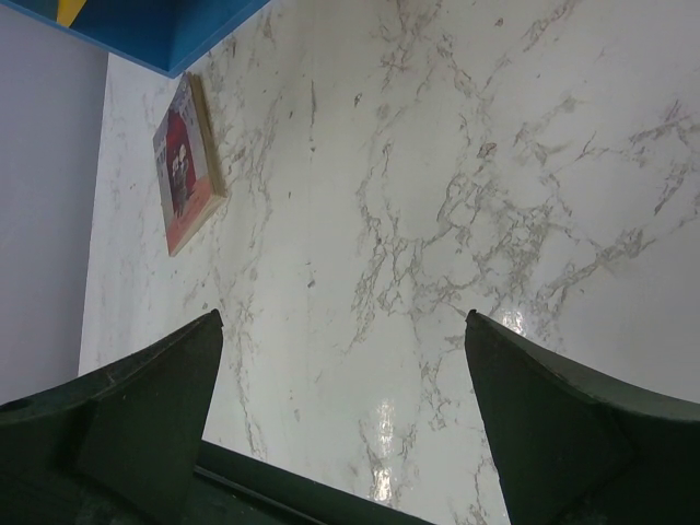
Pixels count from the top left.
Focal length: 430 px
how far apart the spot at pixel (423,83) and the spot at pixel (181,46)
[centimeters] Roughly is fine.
42 cm
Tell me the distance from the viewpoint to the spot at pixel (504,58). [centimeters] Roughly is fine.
26 cm
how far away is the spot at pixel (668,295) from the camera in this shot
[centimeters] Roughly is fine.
19 cm
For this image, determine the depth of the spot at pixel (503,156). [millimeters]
255 mm
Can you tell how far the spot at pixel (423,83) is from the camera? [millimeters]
301 mm
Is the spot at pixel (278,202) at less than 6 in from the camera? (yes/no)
No
